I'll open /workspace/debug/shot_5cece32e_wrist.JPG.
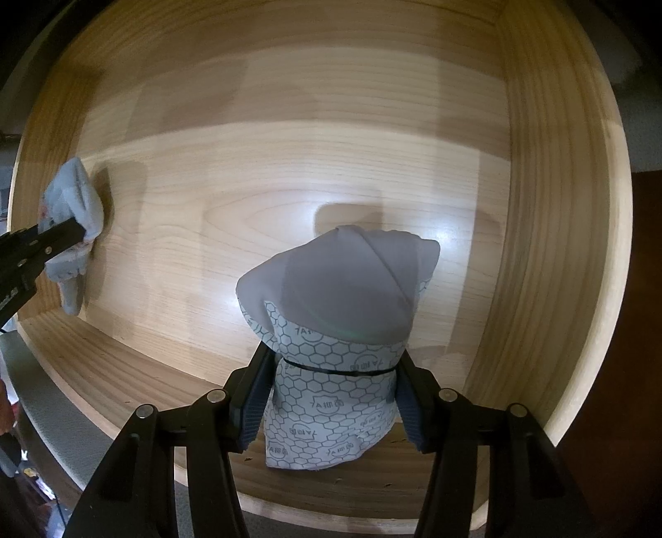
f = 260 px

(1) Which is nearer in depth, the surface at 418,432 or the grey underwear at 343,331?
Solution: the surface at 418,432
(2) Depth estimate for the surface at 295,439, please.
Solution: 93 millimeters
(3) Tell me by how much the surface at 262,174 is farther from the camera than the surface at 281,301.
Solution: 38 millimeters
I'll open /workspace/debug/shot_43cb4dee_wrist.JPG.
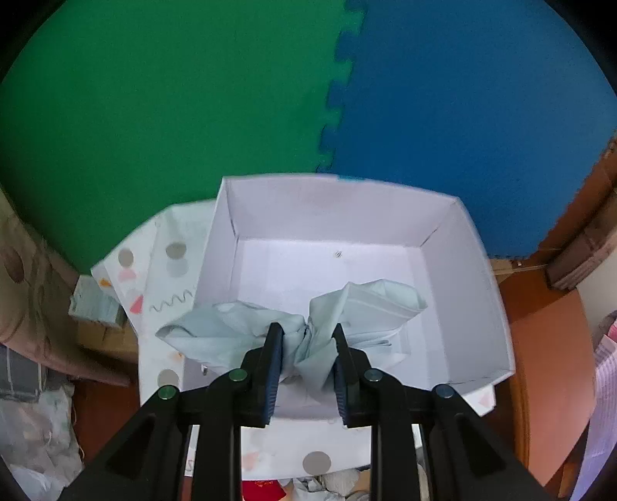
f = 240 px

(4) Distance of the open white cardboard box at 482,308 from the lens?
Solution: 211 millimeters
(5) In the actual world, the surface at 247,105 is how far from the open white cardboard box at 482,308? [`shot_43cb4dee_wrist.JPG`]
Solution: 394 millimeters
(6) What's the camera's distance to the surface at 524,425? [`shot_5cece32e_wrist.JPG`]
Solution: 55 millimeters
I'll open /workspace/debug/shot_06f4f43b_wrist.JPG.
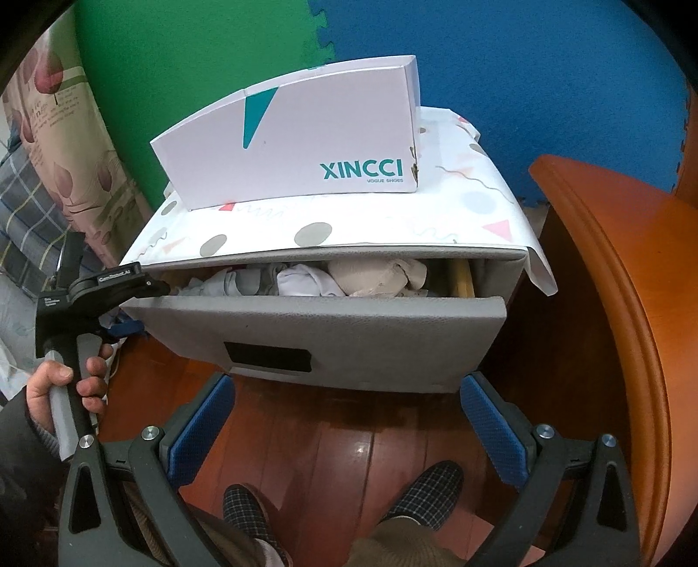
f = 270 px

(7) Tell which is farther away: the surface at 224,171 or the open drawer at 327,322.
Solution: the surface at 224,171
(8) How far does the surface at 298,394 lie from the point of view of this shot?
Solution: 581 millimeters
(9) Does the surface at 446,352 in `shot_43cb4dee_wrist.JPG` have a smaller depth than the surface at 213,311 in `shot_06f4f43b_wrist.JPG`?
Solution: no
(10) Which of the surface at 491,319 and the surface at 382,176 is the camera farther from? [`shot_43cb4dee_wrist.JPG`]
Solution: the surface at 382,176
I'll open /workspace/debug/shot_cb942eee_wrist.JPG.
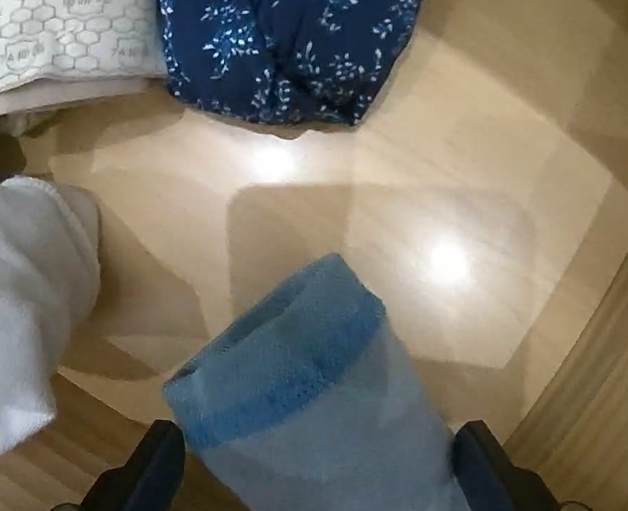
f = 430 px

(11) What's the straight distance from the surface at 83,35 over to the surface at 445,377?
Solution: 192 millimeters
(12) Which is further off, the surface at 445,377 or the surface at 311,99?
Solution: the surface at 445,377
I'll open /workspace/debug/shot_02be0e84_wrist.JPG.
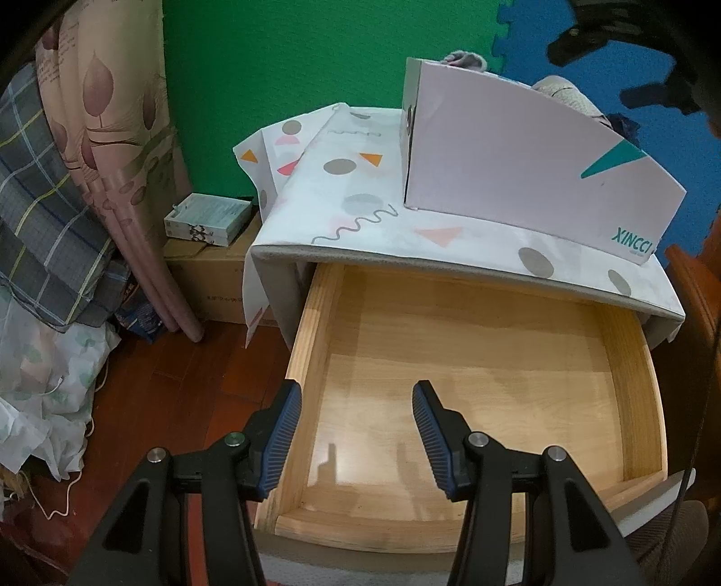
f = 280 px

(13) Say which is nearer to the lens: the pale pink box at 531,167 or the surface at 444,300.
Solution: the pale pink box at 531,167
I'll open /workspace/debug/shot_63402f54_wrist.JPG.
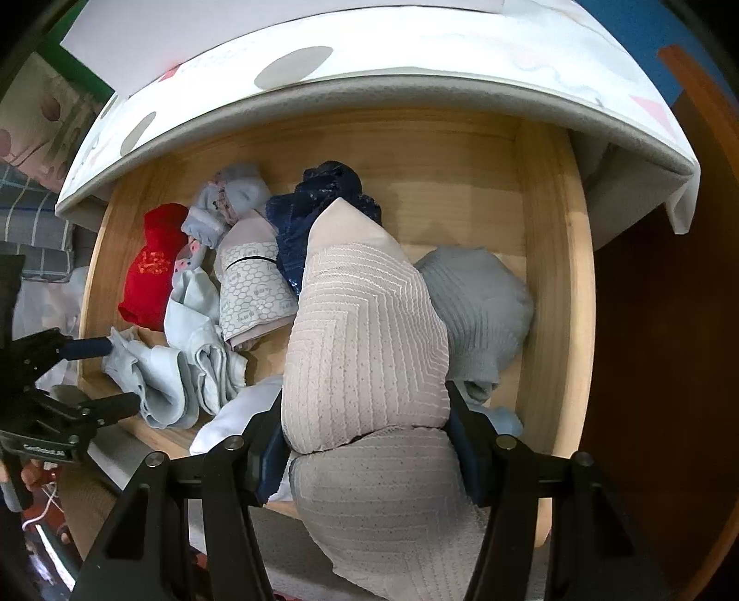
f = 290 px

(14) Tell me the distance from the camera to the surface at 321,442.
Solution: 74 millimeters
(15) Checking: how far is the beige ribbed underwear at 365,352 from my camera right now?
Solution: 84 millimeters
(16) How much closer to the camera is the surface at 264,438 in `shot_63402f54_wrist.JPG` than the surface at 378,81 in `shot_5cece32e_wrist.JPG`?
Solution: 39 millimeters
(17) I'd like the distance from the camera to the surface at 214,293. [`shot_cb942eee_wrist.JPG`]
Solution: 173 millimeters
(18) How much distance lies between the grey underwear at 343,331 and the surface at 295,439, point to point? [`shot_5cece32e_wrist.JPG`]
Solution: 53 millimeters
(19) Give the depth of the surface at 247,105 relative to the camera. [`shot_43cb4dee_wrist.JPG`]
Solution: 266 millimeters
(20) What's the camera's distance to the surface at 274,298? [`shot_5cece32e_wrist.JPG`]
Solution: 97 millimeters
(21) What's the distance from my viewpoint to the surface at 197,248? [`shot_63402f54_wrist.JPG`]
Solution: 193 millimeters
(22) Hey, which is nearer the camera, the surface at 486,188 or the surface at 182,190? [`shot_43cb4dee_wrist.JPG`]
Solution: the surface at 182,190
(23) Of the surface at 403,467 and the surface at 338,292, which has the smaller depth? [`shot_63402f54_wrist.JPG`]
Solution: the surface at 403,467
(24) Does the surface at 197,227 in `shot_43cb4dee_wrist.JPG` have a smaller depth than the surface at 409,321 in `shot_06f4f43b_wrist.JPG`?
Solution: no
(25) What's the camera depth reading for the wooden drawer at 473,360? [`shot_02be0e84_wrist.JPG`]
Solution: 271 millimeters
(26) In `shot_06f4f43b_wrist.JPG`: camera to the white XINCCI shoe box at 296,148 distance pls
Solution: 200 millimeters
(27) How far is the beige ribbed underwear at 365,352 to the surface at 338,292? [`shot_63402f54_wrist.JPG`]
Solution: 23 millimeters
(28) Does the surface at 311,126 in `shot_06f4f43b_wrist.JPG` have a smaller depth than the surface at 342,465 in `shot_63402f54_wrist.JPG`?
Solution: no
